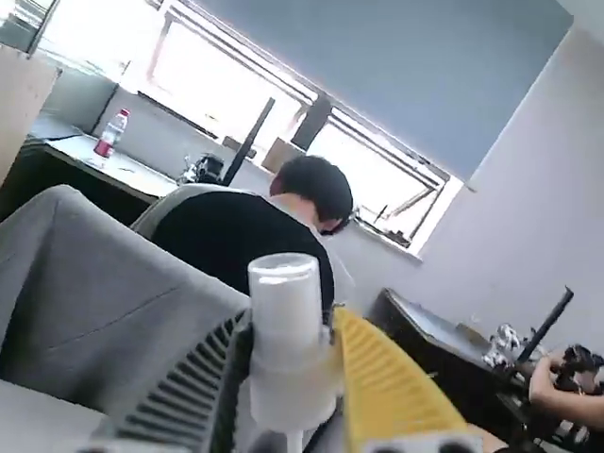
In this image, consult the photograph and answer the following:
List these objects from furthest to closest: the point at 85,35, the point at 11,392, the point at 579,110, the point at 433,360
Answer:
the point at 579,110 > the point at 433,360 > the point at 85,35 > the point at 11,392

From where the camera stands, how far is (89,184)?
5.536ft

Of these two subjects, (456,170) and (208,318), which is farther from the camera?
(456,170)

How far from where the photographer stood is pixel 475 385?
204.2 cm

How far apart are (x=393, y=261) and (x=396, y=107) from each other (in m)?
0.868

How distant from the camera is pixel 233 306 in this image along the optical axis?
1.623ft

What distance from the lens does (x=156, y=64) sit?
6.826 feet

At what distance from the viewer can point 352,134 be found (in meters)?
2.294

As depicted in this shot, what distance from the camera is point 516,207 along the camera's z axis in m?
2.492

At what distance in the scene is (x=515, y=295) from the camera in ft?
8.538

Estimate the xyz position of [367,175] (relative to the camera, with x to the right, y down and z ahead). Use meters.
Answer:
(0.359, -0.296, 2.367)

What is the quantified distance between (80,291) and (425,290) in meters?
2.299

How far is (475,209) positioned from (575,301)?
0.901 m

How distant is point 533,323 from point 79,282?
2783 millimetres

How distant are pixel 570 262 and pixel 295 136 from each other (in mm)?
1839

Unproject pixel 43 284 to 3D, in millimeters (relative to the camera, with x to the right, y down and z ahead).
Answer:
(-283, 62, 467)

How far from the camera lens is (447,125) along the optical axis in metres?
2.233

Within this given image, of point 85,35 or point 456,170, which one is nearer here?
point 85,35

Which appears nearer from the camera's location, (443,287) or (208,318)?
(208,318)

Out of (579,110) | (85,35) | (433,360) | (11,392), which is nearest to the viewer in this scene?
(11,392)

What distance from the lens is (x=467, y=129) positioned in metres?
2.252

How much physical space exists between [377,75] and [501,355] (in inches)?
60.33

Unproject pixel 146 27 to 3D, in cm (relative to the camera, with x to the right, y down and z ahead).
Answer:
(-74.4, -95.3, 203.6)
